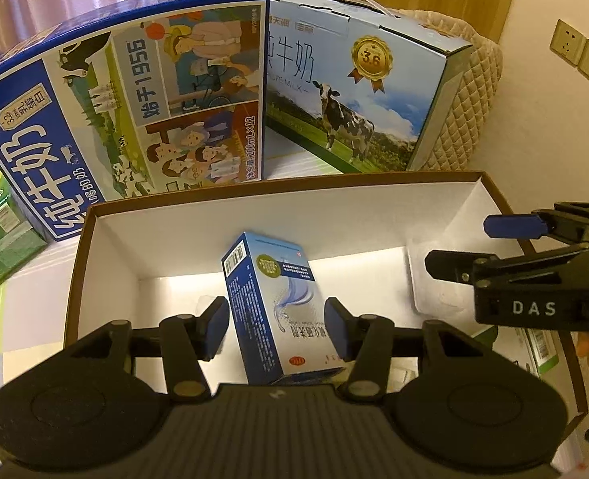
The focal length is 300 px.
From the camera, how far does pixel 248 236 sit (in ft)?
0.772

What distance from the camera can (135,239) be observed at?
0.218 metres

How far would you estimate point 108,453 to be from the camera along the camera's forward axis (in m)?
0.036

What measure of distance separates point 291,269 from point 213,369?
11.1cm

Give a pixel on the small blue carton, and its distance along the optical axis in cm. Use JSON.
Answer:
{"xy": [281, 308], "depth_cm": 20.3}

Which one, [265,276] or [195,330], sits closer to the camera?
[195,330]

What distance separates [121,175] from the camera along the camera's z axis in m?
0.260

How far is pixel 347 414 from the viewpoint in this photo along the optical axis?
0.177 feet

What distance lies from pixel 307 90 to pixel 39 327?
41.5 centimetres

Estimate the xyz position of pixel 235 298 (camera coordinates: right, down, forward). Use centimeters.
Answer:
(-4.5, 4.6, 22.5)

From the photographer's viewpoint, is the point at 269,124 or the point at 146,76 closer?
the point at 146,76

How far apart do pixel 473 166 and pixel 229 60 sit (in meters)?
0.811

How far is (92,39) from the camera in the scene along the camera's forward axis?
14.4cm

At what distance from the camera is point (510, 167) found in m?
0.640

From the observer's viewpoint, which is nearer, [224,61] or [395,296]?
[224,61]

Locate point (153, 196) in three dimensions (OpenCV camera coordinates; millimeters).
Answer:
(-97, -30, 189)

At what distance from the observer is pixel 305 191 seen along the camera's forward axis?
215 millimetres

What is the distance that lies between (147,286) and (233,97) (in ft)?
0.653
